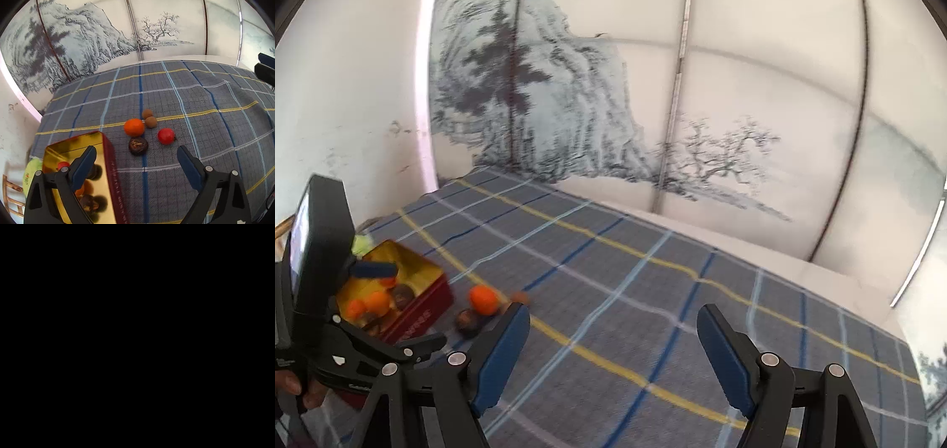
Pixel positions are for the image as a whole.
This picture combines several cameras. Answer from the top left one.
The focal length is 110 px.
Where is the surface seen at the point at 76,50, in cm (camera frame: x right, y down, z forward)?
(-35.1, -39.1, 45.3)

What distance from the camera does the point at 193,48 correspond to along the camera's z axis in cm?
53.4

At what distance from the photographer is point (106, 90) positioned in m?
0.364

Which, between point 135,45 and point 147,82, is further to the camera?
point 135,45

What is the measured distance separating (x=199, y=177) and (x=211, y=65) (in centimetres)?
52.9

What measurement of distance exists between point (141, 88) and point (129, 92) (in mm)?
42

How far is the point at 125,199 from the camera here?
14.3 cm

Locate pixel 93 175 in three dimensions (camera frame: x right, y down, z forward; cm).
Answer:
(-8.1, 10.9, 16.6)

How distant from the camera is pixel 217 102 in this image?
0.235m

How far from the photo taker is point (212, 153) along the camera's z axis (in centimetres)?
15.9

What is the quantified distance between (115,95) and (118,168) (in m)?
0.229

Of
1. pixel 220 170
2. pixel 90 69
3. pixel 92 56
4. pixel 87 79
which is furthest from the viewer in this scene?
pixel 90 69

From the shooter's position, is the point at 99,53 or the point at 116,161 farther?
the point at 99,53

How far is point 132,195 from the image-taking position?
14.7 centimetres

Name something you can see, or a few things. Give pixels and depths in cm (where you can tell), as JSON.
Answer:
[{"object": "painted screen wall", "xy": [102, 43], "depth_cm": 47.5}, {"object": "red fruit", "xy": [165, 136], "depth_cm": 18.4}, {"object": "grey plaid cloth", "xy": [206, 120], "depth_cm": 20.9}, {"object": "dark brown fruit", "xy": [138, 145], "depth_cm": 18.5}, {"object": "wooden chair", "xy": [14, 187]}]

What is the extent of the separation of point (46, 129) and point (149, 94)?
16.23 inches

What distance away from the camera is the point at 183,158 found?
0.087 meters

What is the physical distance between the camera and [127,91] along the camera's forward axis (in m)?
0.331
